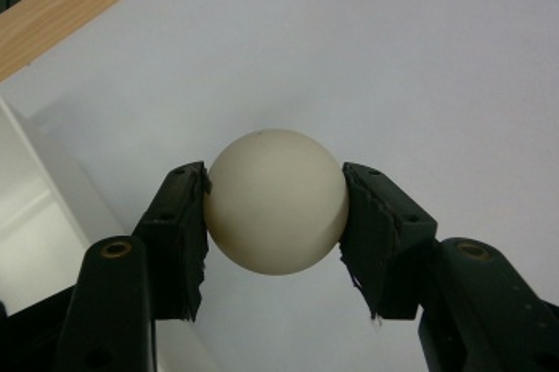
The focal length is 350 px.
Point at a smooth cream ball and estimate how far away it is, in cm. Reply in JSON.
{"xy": [275, 202], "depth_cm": 8.7}
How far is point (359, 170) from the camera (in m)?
0.098
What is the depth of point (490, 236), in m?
0.227
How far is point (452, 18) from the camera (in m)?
0.284
